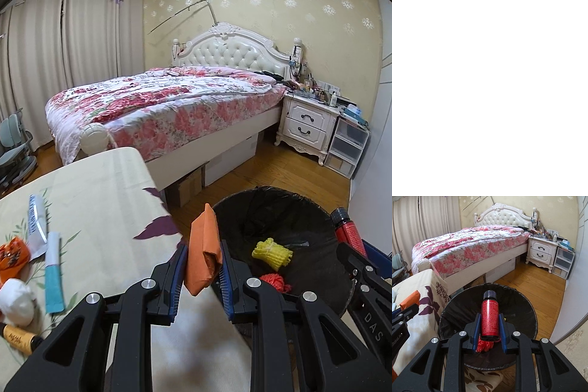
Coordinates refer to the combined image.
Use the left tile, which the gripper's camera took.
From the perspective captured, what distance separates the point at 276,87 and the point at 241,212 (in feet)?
4.869

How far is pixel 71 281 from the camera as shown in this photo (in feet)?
0.446

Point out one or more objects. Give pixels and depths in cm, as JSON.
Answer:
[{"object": "orange packet", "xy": [204, 250], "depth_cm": 9.2}, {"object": "bin", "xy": [314, 211], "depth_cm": 30.3}]

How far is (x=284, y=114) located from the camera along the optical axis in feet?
4.844

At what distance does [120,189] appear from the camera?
0.240m

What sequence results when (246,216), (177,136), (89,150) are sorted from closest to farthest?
(246,216)
(89,150)
(177,136)

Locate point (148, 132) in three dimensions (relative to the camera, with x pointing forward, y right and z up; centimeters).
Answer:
(63.1, -17.4, 23.1)

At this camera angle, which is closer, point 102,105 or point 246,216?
point 246,216

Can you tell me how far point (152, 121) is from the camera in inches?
24.58

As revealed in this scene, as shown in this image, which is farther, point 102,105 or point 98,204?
point 102,105

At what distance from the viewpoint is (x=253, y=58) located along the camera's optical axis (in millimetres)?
1612

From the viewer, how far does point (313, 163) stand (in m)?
1.500

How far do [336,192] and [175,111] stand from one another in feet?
4.413

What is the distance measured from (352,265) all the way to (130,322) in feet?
0.486

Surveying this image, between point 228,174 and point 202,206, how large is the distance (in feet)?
1.270

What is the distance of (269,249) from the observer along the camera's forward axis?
0.321 meters

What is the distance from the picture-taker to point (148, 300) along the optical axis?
0.217 ft

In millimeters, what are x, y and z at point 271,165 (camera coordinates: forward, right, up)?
(1448, 636, 266)
